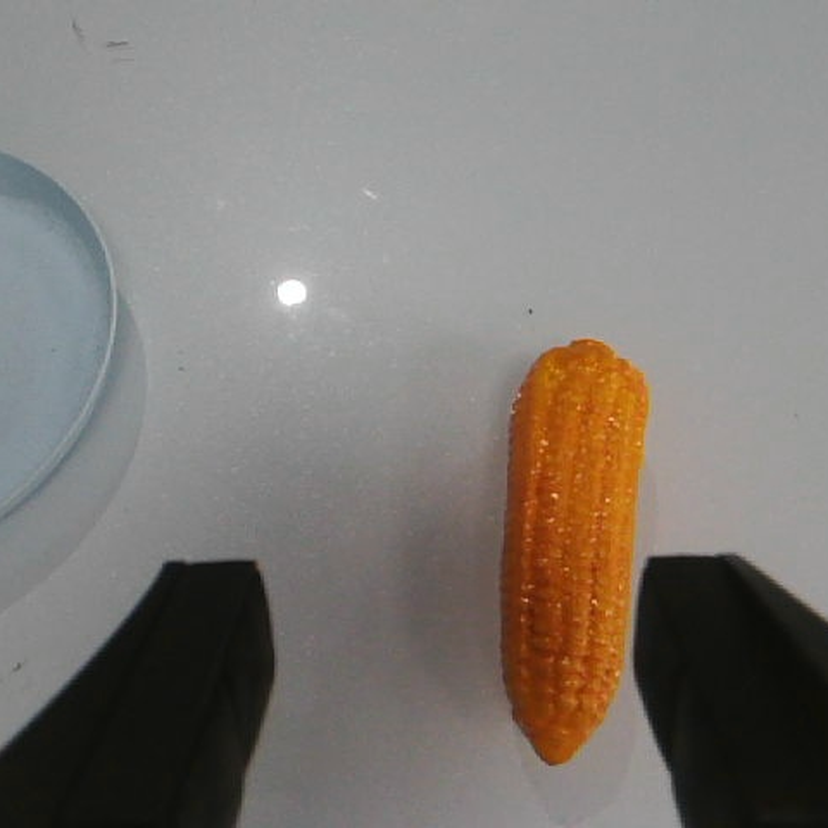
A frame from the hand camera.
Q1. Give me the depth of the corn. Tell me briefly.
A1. The distance from the camera to the corn is 26.6 cm.

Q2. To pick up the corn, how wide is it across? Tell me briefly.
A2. The real-world width of the corn is close to 4.2 cm.

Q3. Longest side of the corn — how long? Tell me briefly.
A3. The object referred to as the corn is roughly 13.9 cm long.

